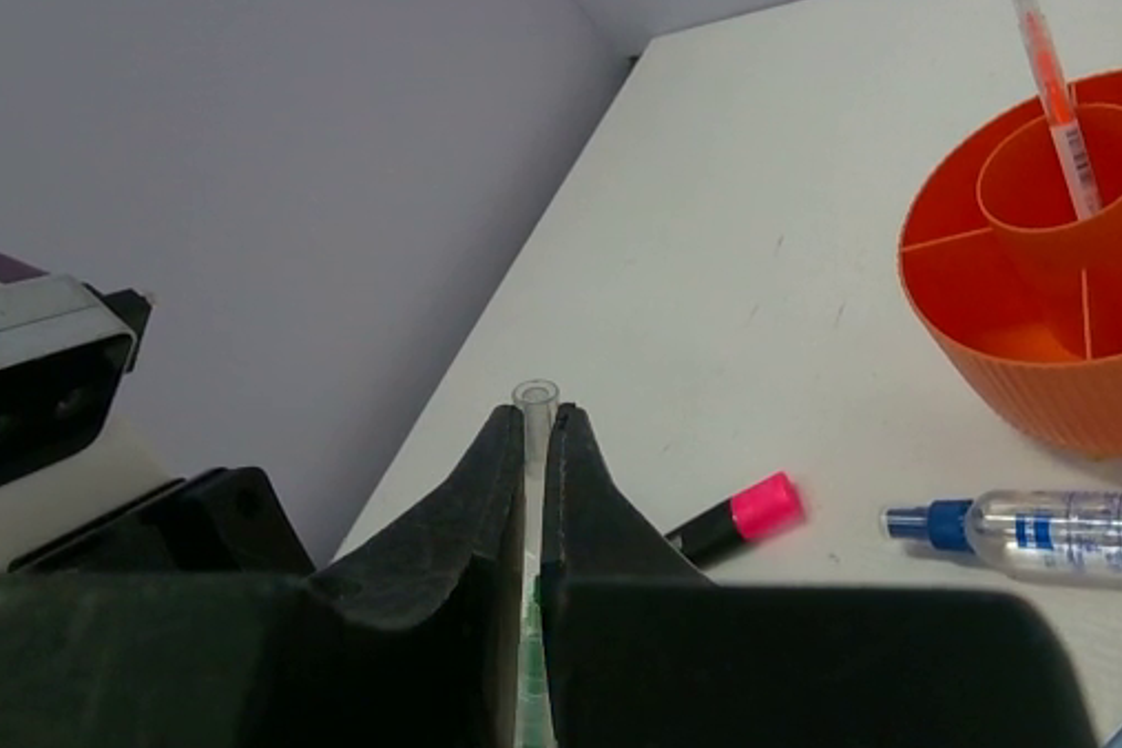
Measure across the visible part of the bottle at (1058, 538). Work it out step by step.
Actual span ≈ 3.5 cm
Opposite edges: (1058, 581), (1059, 492)
Span in the image = √((1059 - 1058)² + (581 - 492)²) = 89 px
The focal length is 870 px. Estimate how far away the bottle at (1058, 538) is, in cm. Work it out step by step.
Distance = focal length × actual span / span in the image = 870 × 3.5 / 89 = 34.2 cm
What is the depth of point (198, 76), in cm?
68.3
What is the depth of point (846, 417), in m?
0.472
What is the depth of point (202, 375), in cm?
70.0
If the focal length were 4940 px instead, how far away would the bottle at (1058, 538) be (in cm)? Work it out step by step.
Distance = focal length × actual span / span in the image = 4940 × 3.5 / 89 = 194.3 cm
